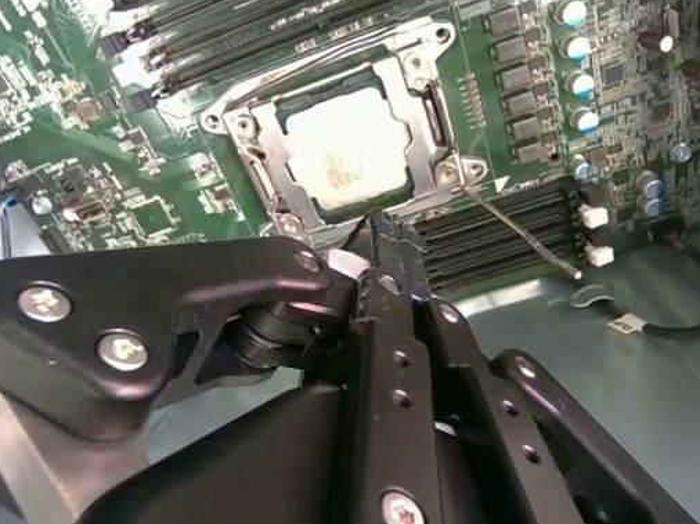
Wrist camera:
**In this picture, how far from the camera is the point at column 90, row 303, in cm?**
~7.3cm

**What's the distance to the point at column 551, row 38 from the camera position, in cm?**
~20.3cm

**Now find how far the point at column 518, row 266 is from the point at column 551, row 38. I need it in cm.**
~9.8cm

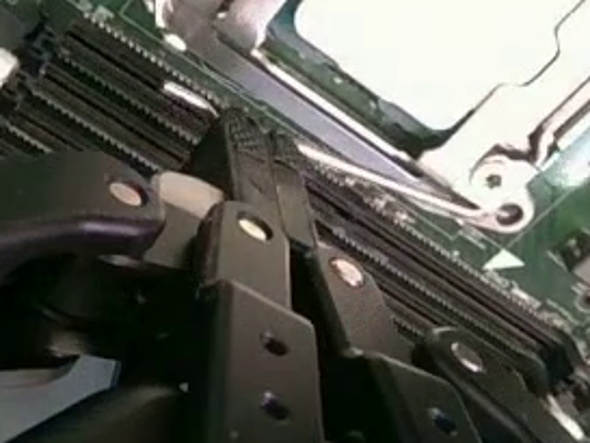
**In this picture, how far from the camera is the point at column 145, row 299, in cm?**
~11.0cm

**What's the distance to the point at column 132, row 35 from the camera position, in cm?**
~16.2cm

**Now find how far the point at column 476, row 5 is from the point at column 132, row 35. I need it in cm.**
~6.3cm

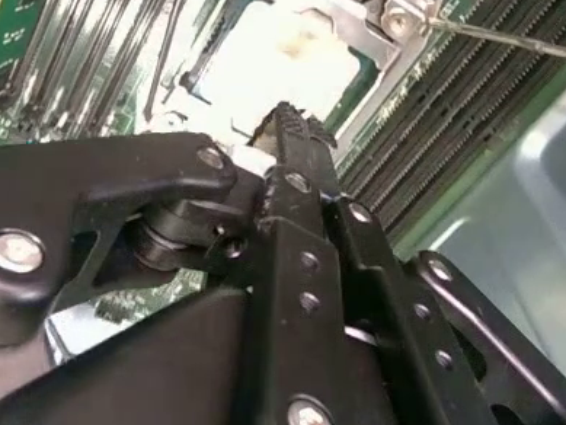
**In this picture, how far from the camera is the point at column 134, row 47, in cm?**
~18.7cm

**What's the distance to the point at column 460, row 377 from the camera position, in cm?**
~8.5cm

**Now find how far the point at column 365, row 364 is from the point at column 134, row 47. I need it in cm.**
~14.0cm

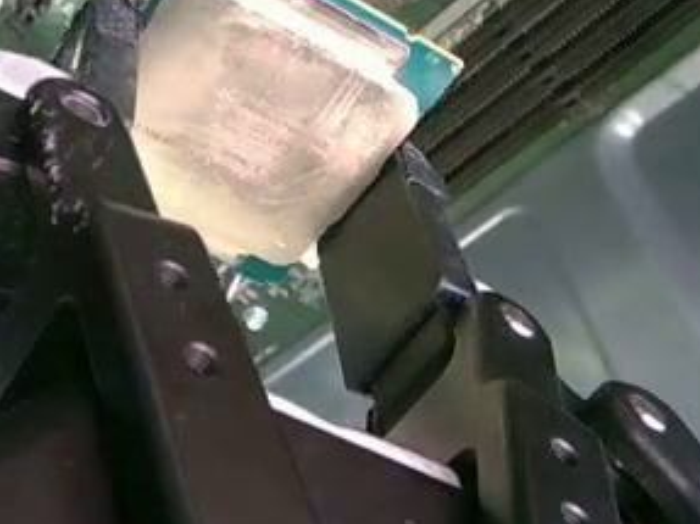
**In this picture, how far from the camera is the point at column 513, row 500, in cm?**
~9.0cm

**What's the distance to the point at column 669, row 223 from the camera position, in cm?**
~25.0cm

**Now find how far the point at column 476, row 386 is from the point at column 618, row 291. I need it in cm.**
~14.5cm

